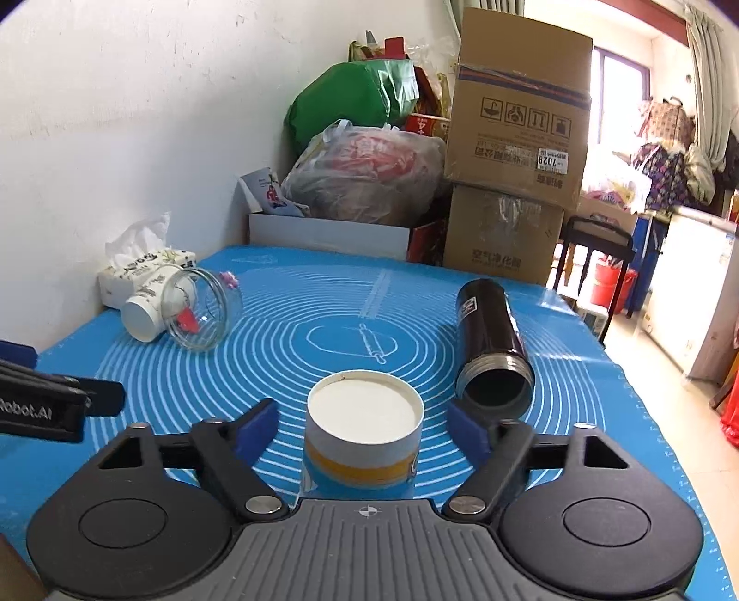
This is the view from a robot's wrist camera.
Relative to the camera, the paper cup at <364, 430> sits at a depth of 13.2 centimeters.
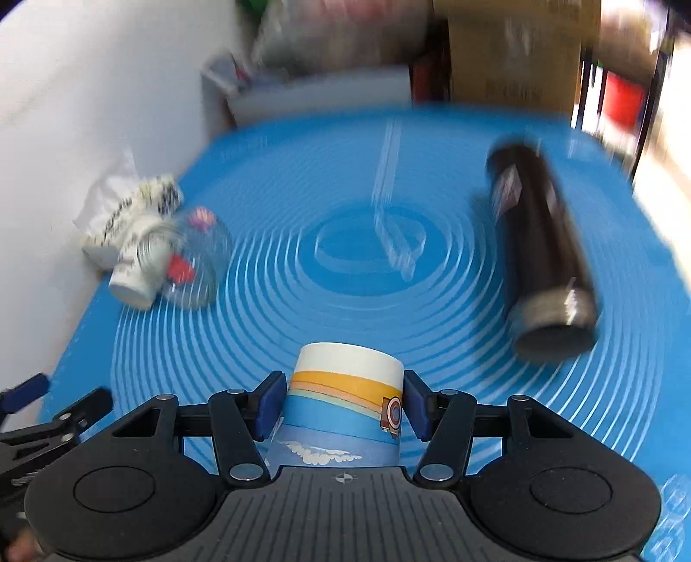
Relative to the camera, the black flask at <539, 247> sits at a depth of 17.2 centimeters.
